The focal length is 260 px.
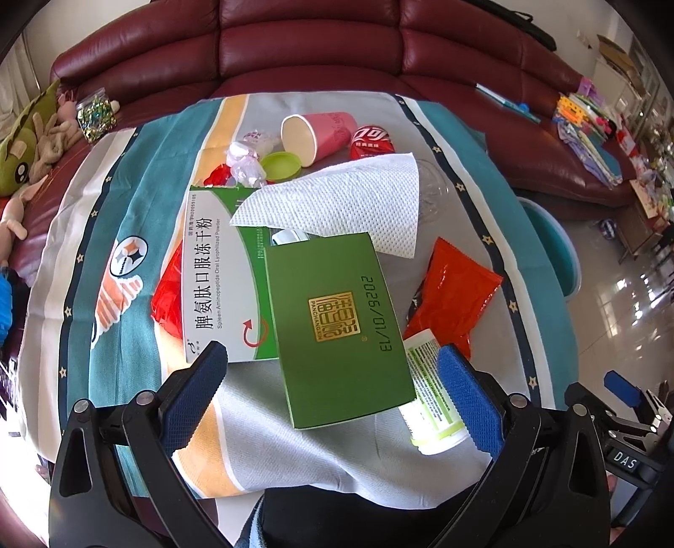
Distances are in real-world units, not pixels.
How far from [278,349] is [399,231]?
0.388ft

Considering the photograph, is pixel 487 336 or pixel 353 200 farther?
pixel 487 336

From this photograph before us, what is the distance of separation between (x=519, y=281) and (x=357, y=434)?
252 millimetres

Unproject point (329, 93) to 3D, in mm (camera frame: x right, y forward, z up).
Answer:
(1, 450, 381)

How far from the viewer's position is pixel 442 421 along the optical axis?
0.143 metres

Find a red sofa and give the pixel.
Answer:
(312, 47)

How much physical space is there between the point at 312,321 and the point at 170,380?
0.070m

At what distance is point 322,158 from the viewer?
1.006 feet

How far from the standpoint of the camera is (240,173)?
232 millimetres

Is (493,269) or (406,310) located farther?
(493,269)

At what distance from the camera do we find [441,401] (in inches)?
5.87

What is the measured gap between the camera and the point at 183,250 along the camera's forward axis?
176 mm

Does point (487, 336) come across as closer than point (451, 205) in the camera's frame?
Yes

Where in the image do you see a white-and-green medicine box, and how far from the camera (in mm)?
(219, 287), 178 mm

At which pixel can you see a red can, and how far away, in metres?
(373,141), 0.280 metres

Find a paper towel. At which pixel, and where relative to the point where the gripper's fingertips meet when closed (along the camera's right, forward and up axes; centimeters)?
(346, 207), offset (1.2, 4.9, 8.3)

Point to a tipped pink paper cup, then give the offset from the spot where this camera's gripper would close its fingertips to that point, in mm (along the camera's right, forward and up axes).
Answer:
(314, 137), offset (-16, 139, 193)

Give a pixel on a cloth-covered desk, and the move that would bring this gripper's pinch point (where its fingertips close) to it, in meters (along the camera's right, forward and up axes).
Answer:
(139,202), offset (-0.264, 0.150, 0.135)

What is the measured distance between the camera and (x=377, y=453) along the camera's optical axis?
17.0 cm

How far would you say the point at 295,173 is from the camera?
29.9 centimetres

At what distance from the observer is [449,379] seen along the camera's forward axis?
0.093m

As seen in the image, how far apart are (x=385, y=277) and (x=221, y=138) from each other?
335 mm

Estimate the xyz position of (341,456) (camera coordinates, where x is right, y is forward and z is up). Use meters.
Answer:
(0.009, 0.157, -0.134)
